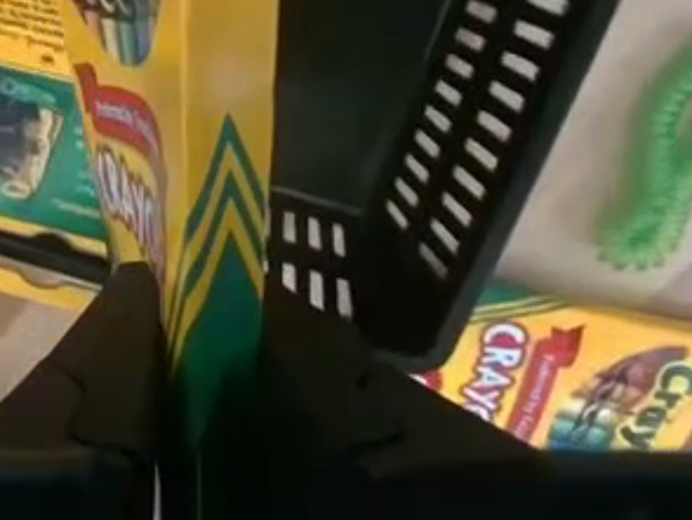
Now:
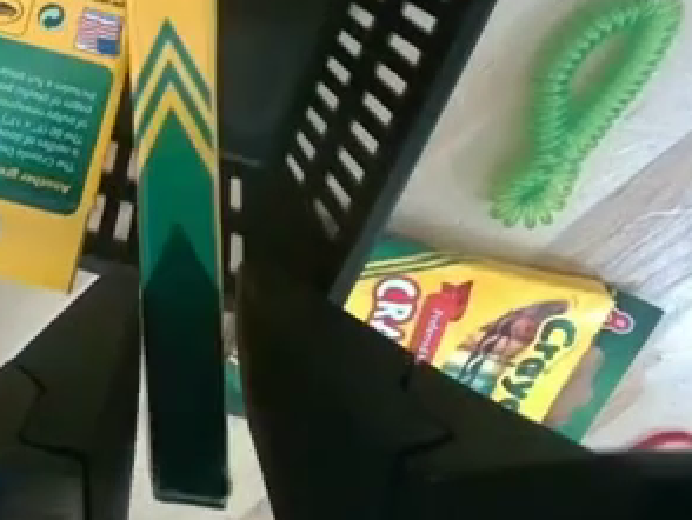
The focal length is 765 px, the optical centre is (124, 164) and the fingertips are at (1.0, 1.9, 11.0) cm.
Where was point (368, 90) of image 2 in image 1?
[470, 136]
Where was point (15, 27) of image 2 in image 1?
[130, 83]
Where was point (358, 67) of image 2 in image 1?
[459, 114]
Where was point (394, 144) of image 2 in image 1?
[499, 188]
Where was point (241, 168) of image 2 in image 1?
[342, 216]
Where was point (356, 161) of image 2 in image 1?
[462, 205]
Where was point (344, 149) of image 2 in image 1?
[449, 194]
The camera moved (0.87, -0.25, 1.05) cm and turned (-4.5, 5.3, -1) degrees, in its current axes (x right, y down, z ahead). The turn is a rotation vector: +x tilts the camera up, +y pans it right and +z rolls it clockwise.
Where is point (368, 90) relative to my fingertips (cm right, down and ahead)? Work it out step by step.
In image 1: (470, 136)
Lens distortion: small
Corrected for the turn = (470, 136) rotated by (4.5, -5.3, 1) degrees = (391, 83)
Shift in x = 391 - 368 = 23 px
Pixels from centre = 391 - 124 = 267 px
Depth = (focal length × move right - pixels from centre × move ahead) / shift = (765 × 0.87 - 267 × 1.05) / 23 = (665.55 - 280.35) / 23 = 385.2 / 23 = 16.7 cm
Right of the camera = (x - centre x) × depth / focal length = (368 - 124) × 16.7 / 765 = 5.3 cm
Down from the camera = (y - centre y) × depth / focal length = (90 - 164) × 16.7 / 765 = -1.6 cm
From the fingertips = (right, down, depth) - fingertips = (5.3, -1.6, 16.7) - (1.0, 1.9, 11.0) = (4.3, -3.5, 5.7) cm
Would closing now pinch that exact spot? no
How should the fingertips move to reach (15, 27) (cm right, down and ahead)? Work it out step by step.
In image 1: (130, 83)
Lens distortion: small
Corrected for the turn = (130, 83) rotated by (4.5, -5.3, 1) degrees = (61, 21)
Shift in x = 61 - 15 = 46 px
Pixels from centre = 61 - 124 = -63 px
Depth = (focal length × move right - pixels from centre × move ahead) / shift = (765 × 0.87 - (-63) × 1.05) / 46 = (665.55 - (-66.15)) / 46 = 731.7 / 46 = 15.9 cm
Right of the camera = (x - centre x) × depth / focal length = (15 - 124) × 15.9 / 765 = -2.3 cm
Down from the camera = (y - centre y) × depth / focal length = (27 - 164) × 15.9 / 765 = -2.8 cm
From the fingertips = (right, down, depth) - fingertips = (-2.3, -2.8, 15.9) - (1.0, 1.9, 11.0) = (-3.3, -4.7, 4.9) cm
Would closing now pinch that exact spot? no
